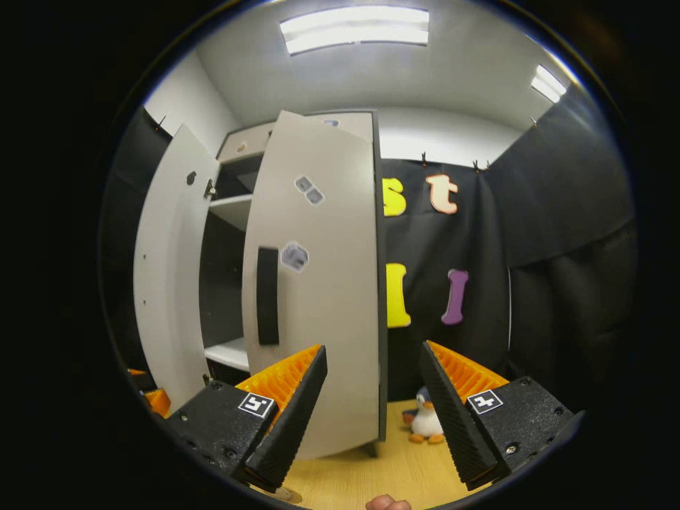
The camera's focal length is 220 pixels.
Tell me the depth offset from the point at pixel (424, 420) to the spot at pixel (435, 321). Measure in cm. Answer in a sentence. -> The spot at pixel (435, 321) is 49.3 cm farther back.
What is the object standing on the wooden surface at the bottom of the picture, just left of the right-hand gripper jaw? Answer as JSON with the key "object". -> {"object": "penguin figure"}
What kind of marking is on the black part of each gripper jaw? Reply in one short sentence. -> Each one has a small black-and-white square marker on it.
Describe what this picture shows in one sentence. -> A fisheye view from a gripper with orange and black jaws shows a pale cabinet with its doors open, a small penguin figure on a wooden surface, and colourful letters on black curtains behind.
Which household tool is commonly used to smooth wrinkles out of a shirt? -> An iron
